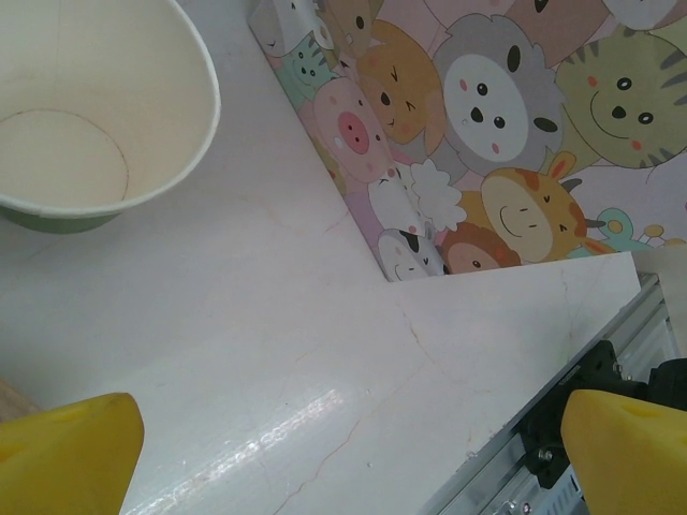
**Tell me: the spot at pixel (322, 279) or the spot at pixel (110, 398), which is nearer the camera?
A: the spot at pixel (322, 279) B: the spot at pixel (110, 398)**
B: the spot at pixel (110, 398)

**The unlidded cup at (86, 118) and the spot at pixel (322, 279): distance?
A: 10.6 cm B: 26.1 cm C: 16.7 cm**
C: 16.7 cm

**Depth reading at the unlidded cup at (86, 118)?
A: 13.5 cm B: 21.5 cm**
B: 21.5 cm

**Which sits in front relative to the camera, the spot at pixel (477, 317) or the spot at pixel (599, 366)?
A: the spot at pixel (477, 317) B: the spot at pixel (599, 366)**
A: the spot at pixel (477, 317)

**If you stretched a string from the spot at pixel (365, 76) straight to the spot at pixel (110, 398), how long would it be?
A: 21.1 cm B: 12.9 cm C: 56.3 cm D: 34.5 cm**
A: 21.1 cm

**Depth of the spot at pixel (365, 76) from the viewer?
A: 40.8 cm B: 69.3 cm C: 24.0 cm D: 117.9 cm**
C: 24.0 cm

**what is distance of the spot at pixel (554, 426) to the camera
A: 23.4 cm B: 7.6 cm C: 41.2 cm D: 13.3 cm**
C: 41.2 cm

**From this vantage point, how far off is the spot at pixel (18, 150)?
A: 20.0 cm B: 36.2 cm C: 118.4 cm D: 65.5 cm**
A: 20.0 cm

